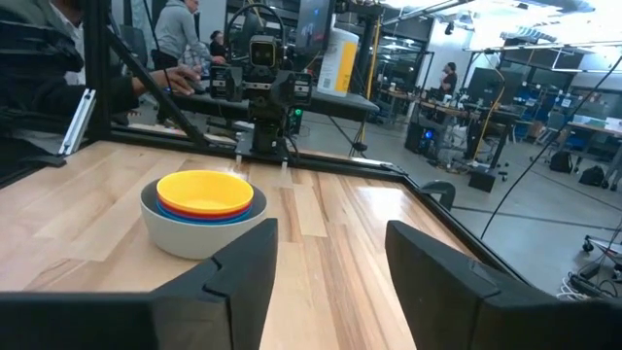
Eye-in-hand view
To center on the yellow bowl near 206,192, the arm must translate left.
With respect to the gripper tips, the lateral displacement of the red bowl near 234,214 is 97 mm left.
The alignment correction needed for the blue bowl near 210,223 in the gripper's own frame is 121 mm left and 118 mm down.
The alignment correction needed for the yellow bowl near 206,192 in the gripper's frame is 149 mm left and 114 mm down.
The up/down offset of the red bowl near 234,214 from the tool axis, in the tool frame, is 115 mm down.
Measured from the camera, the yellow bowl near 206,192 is 426 mm away.
